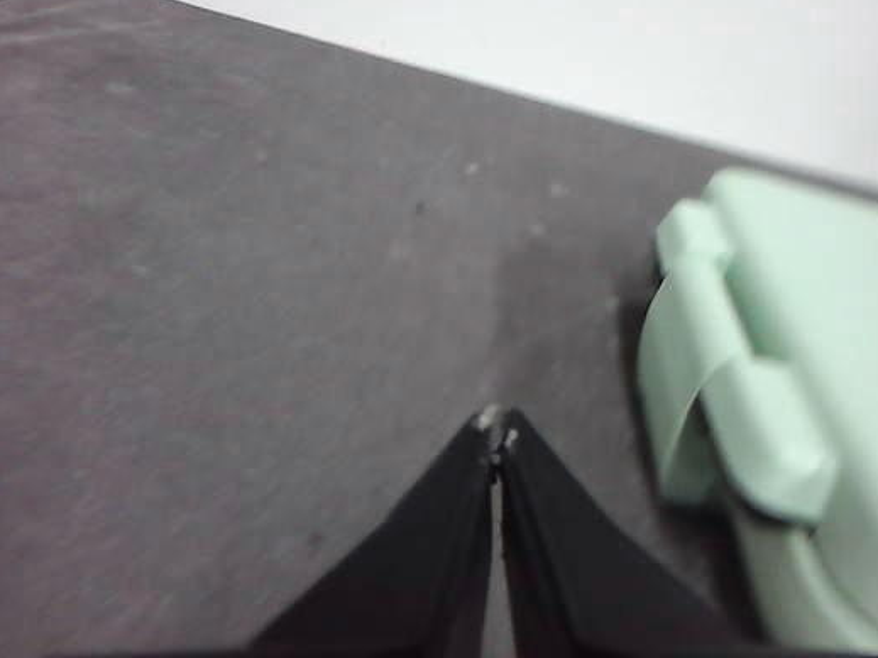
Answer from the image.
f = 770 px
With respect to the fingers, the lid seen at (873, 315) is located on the right.
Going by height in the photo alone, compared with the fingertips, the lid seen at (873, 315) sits higher.
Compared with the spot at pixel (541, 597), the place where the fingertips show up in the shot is higher.
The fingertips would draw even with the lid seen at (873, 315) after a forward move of 16.5 cm.
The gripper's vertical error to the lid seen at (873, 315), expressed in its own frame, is 5.6 cm down.
